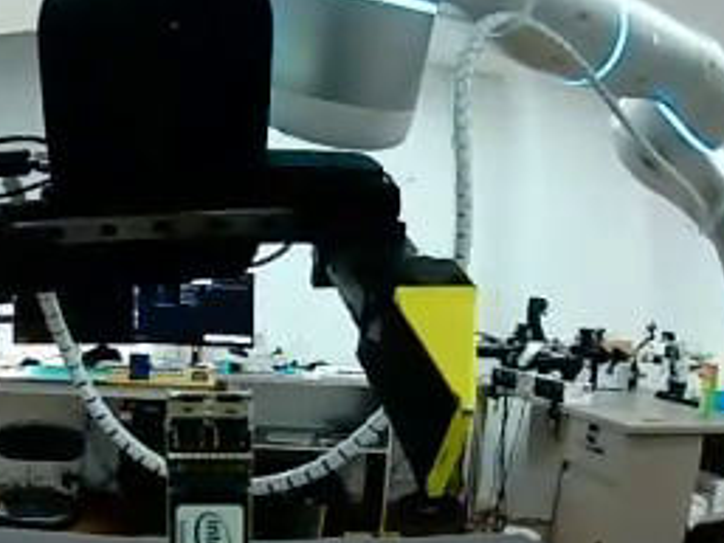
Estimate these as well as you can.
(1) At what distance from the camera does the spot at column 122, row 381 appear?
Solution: Approx. 220.3cm
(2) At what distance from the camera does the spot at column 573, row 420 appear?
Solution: Approx. 202.5cm
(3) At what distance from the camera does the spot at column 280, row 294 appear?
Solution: Approx. 297.8cm
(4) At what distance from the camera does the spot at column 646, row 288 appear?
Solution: Approx. 328.3cm
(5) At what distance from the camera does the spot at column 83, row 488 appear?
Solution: Approx. 250.8cm
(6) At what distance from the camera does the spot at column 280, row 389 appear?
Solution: Approx. 280.8cm
